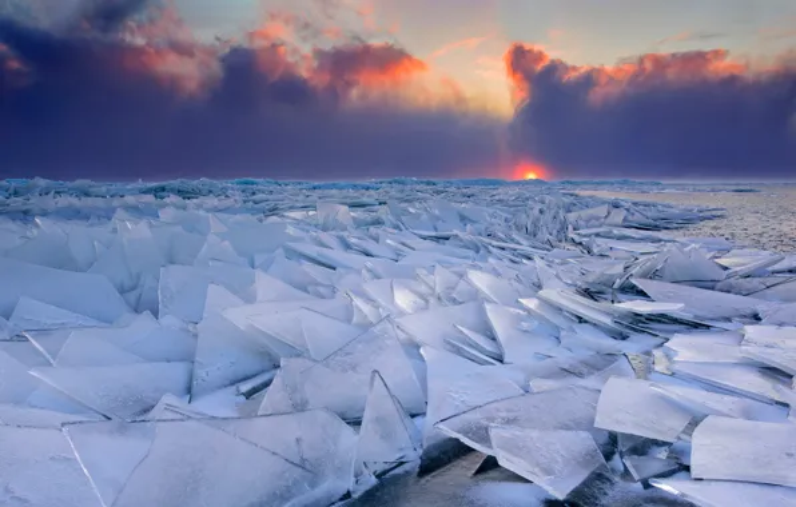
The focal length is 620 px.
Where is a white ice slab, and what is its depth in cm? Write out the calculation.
Pixel: (119, 386)
Opposite edges: (32, 374), (188, 386)
Span in pixels = √((188 - 32)² + (386 - 374)²) = 156 px
True span ≈ 56.8 cm
Distance = focal length · true span / span in pixels = 620 · 56.8 / 156 = 225.7 cm
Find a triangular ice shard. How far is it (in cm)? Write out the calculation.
Pixel: (525, 415)
Opposite edges: (437, 427), (596, 403)
Span in pixels = √((596 - 437)² + (427 - 403)²) = 161 px
True span ≈ 54.6 cm
Distance = focal length · true span / span in pixels = 620 · 54.6 / 161 = 210.3 cm
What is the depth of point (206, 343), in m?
2.527
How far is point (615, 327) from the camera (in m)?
3.144
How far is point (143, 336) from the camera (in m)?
2.639
